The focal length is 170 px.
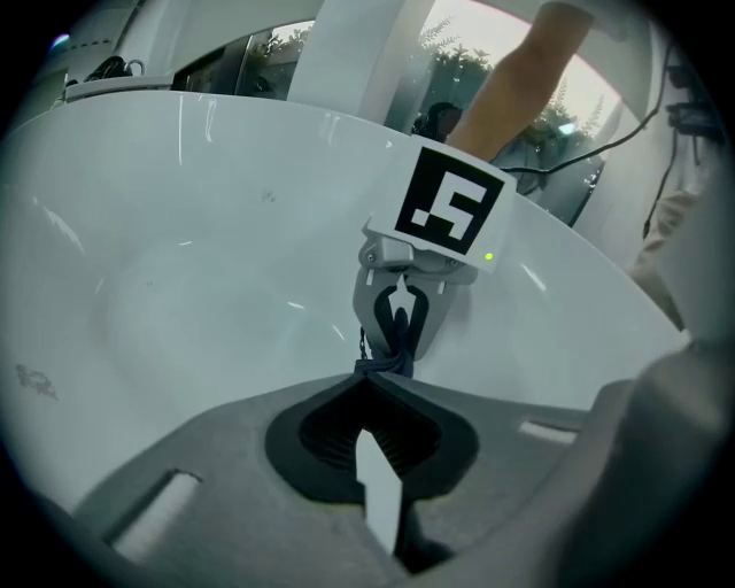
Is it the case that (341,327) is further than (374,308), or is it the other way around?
(341,327)

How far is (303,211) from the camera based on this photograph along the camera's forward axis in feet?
1.097

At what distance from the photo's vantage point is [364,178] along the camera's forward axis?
0.892ft

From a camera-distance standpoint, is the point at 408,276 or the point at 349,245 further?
the point at 349,245

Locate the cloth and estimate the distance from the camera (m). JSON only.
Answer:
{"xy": [388, 354], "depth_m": 0.171}

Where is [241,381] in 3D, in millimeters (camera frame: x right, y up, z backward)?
(-283, -205, -313)

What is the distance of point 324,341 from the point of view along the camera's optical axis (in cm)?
36.6

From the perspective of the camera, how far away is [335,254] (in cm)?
34.5

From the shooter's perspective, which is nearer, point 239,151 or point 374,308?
point 374,308

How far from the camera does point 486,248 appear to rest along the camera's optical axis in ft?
0.299

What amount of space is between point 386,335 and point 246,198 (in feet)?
1.538

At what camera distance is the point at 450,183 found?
7.8cm

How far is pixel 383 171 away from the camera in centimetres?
25.7

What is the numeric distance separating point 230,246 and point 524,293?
2.196ft

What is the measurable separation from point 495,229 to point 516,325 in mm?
271

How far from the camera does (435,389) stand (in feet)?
0.251

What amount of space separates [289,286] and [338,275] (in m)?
0.126

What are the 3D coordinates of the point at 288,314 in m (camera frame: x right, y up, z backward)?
(-0.182, -0.054, -0.380)
